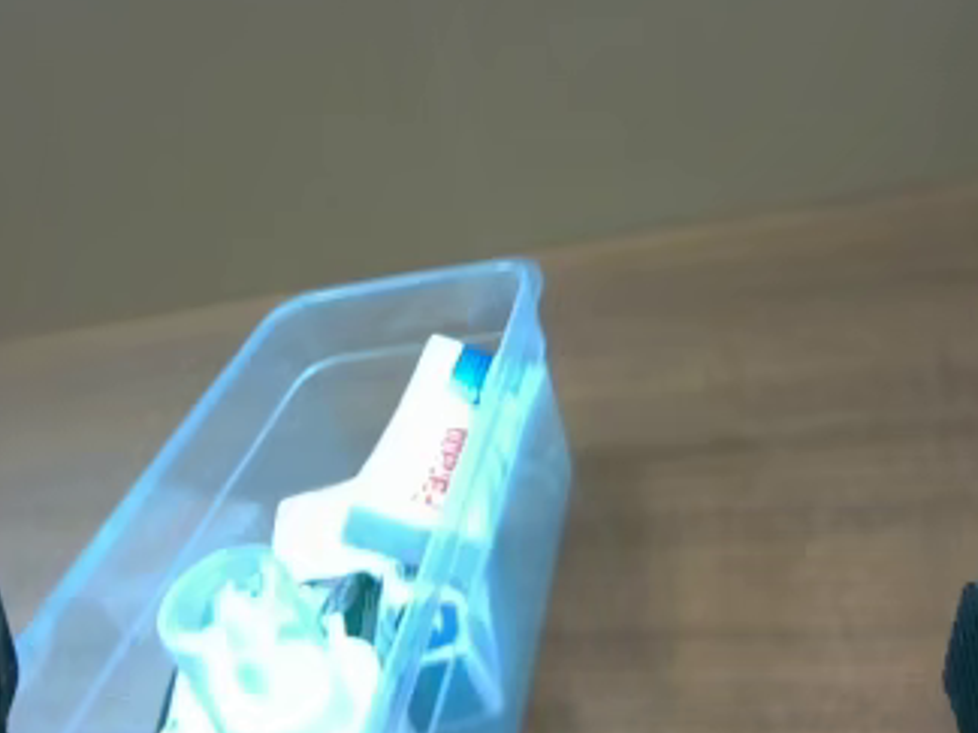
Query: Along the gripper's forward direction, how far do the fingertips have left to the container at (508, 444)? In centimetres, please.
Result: 23.1 centimetres
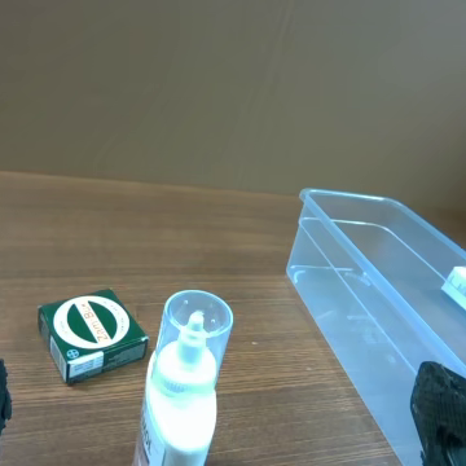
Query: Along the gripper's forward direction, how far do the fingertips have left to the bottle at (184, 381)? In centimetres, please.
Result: 5.9 centimetres
